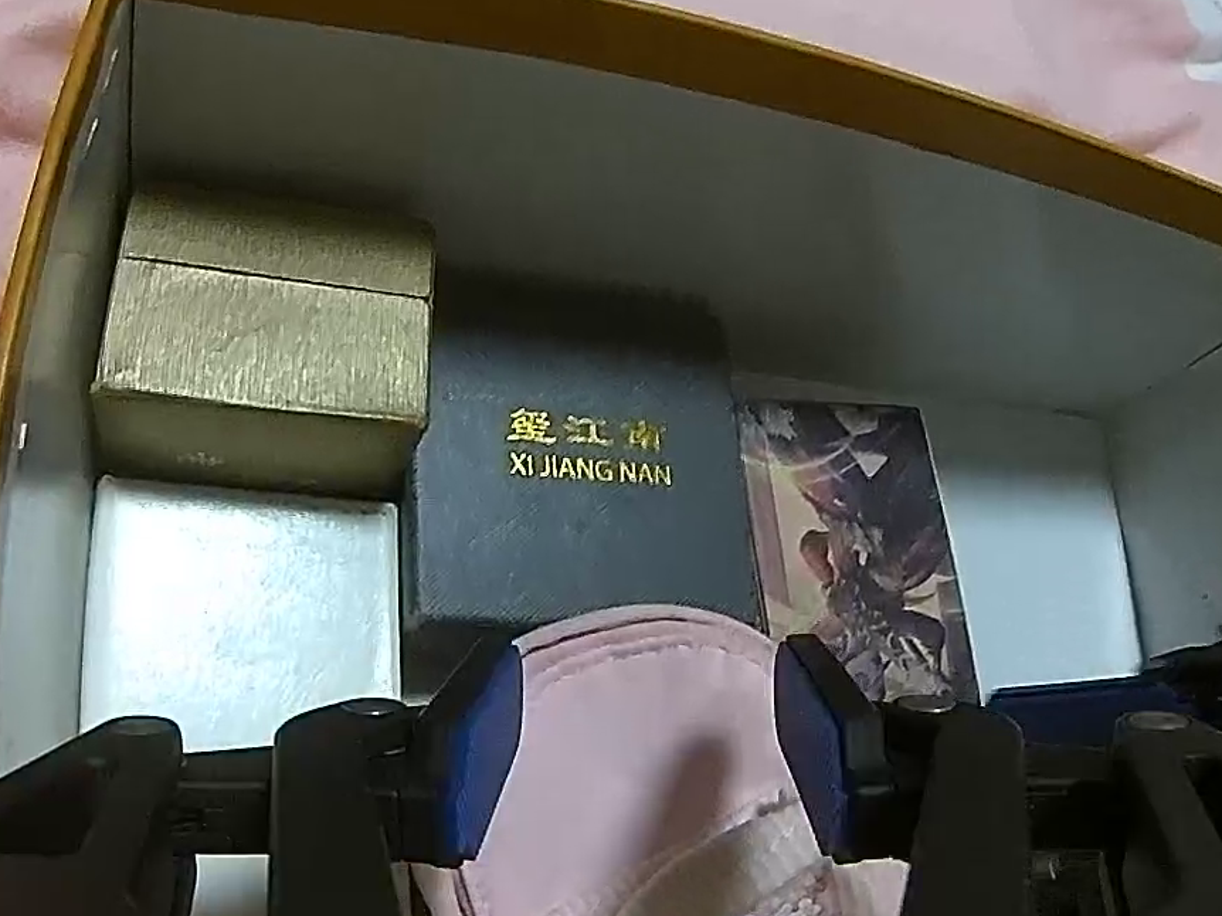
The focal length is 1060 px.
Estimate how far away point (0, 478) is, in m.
0.101
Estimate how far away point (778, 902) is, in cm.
16.4
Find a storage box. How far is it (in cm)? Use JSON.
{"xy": [1158, 387], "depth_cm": 31.1}
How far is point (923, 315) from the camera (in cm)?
25.9
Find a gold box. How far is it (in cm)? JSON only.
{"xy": [268, 329], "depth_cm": 17.4}
